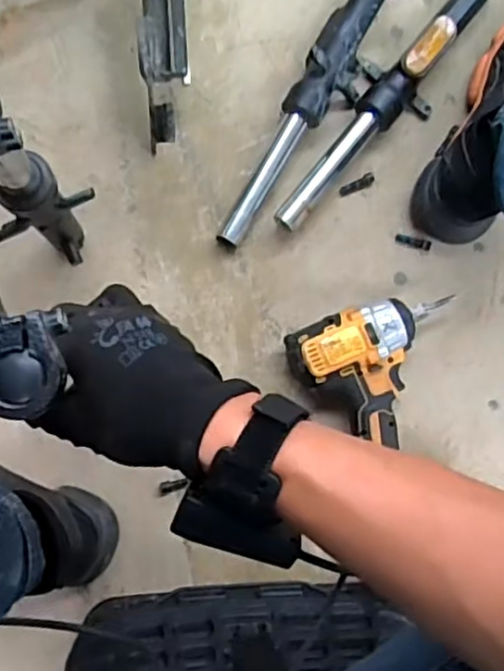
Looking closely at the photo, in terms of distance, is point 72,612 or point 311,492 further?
point 72,612

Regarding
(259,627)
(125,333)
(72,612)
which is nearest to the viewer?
(125,333)

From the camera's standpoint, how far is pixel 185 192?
0.679m

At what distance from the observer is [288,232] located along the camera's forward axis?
26.83 inches

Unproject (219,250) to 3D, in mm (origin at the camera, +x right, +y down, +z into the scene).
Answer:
(-34, -88, 678)

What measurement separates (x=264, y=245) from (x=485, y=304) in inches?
9.50

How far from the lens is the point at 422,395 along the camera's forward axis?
691mm

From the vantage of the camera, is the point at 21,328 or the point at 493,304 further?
the point at 493,304

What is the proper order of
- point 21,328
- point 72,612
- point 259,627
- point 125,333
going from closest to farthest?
point 21,328 < point 125,333 < point 259,627 < point 72,612

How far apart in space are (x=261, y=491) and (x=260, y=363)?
36.3 cm

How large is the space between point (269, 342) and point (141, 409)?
35.9cm

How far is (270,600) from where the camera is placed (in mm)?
624

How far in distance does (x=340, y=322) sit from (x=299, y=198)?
0.131 meters

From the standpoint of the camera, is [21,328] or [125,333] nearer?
[21,328]

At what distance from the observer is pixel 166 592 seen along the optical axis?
65.3cm

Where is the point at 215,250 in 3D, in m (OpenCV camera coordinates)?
(-0.038, -0.088, 0.677)

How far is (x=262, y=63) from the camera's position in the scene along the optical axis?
69.4 cm

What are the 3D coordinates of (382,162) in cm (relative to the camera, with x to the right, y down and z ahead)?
(13.9, -18.5, 69.9)

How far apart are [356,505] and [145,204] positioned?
45.4 centimetres

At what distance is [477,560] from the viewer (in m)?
0.280

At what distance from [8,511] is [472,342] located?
47.7 cm

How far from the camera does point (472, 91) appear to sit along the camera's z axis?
70.5 cm

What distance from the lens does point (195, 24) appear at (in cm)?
68.9
